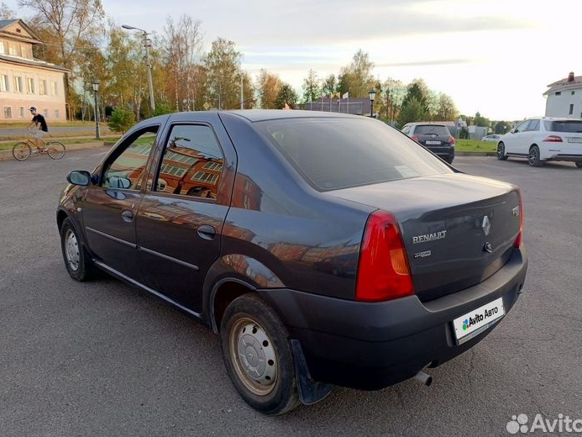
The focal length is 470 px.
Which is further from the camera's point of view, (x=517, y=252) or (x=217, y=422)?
(x=517, y=252)

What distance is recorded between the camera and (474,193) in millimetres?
2646

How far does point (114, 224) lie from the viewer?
386cm

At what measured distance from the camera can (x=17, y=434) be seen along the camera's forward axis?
2.49 m

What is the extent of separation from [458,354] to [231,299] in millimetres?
1344

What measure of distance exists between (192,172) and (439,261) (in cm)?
170

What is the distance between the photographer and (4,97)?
4876cm

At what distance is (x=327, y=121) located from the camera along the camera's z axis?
332cm

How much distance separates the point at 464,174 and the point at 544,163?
17539mm

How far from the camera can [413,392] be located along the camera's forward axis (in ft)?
9.42

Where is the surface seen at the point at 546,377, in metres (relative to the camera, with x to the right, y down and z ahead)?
(1.65, 1.03, 3.00)

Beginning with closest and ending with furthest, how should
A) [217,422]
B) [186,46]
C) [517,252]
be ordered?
[217,422] < [517,252] < [186,46]

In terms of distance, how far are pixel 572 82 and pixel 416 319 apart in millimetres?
73125

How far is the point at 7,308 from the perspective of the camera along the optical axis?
13.7ft

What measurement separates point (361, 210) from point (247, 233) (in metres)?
0.68

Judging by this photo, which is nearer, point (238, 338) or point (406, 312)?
point (406, 312)

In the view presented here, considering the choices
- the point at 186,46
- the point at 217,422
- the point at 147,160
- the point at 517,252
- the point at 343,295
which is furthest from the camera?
the point at 186,46

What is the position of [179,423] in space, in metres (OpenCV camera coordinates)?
(-0.62, 1.14, 2.58)

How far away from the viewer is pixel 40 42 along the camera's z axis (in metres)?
55.5

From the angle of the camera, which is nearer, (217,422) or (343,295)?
(343,295)

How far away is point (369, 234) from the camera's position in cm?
213

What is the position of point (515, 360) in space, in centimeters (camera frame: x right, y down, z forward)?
(156, 98, 322)

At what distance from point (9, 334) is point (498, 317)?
3559 mm
